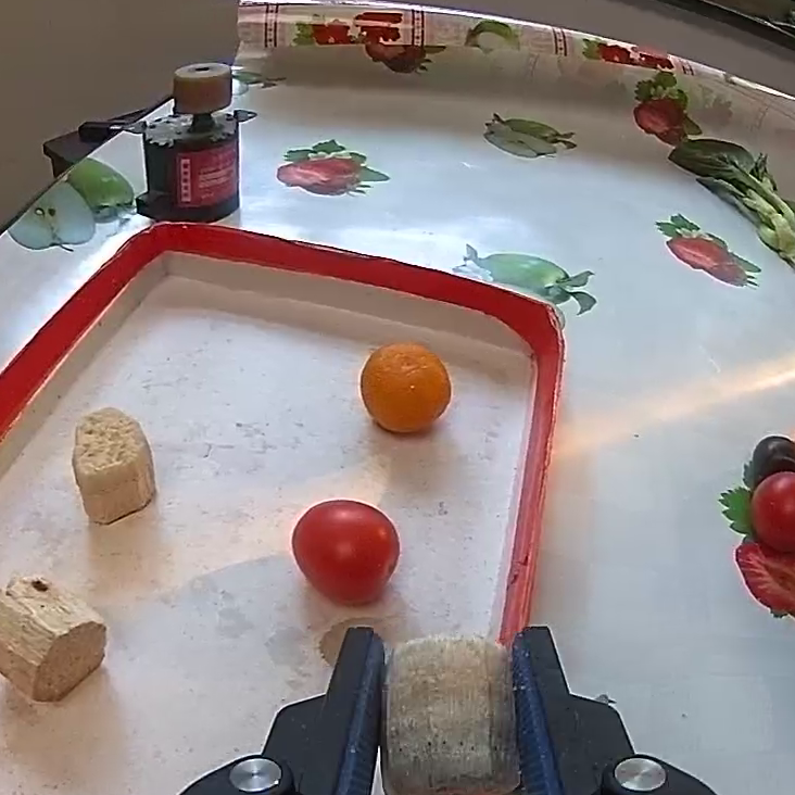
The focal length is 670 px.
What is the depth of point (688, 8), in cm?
102.9
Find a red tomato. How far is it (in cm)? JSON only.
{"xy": [342, 543], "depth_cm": 19.9}
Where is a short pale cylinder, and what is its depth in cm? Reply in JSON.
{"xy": [40, 636], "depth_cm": 15.3}
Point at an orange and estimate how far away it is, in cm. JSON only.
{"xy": [408, 392], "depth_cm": 24.6}
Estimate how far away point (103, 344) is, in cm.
27.4
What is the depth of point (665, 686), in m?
0.212
